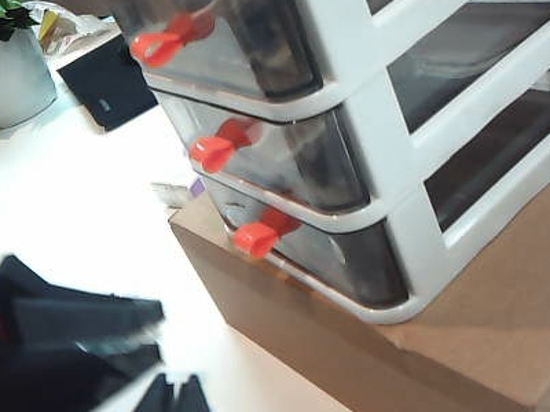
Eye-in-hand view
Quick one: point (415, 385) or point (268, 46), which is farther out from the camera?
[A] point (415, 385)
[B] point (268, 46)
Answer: A
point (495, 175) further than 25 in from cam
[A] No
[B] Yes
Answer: A
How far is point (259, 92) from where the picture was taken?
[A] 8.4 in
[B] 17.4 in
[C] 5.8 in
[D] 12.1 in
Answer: A
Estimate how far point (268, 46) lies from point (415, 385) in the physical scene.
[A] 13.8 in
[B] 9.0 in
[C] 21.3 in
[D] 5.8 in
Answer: D
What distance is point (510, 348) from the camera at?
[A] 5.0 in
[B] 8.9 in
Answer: B
